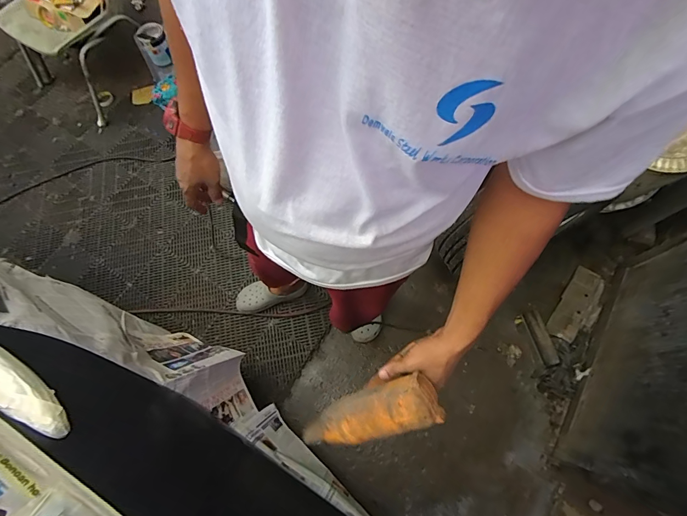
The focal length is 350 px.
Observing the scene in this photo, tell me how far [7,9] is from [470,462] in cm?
266.4

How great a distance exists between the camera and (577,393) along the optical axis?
1213 millimetres

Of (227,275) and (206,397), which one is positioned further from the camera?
(227,275)

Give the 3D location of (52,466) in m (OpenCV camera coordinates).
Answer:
(-0.349, 0.250, 0.418)

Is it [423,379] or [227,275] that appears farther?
[227,275]

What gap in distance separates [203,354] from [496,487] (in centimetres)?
105.5

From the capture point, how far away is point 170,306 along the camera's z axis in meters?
1.408

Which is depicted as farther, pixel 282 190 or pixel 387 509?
pixel 387 509

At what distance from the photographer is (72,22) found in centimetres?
151.1

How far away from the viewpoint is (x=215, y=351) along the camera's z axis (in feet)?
3.501

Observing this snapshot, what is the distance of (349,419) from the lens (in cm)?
51.6

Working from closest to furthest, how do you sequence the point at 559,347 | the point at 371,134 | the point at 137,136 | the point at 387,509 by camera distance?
the point at 371,134
the point at 387,509
the point at 559,347
the point at 137,136

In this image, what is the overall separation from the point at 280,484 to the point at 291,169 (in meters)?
1.087

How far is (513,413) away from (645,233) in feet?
2.904

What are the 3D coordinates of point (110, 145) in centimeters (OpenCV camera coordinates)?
(-116.0, -56.1, 173.4)

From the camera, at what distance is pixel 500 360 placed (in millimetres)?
1289

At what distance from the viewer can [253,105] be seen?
28.2 centimetres

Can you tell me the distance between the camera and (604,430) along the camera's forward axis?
1.003 meters

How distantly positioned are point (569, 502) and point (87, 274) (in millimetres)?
1986

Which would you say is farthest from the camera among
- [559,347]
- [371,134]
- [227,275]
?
[227,275]

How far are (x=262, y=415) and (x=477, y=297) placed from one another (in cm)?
87.2

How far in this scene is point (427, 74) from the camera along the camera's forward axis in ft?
0.687

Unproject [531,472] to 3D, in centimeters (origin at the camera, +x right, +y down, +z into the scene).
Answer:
(63.5, 72.2, 117.4)
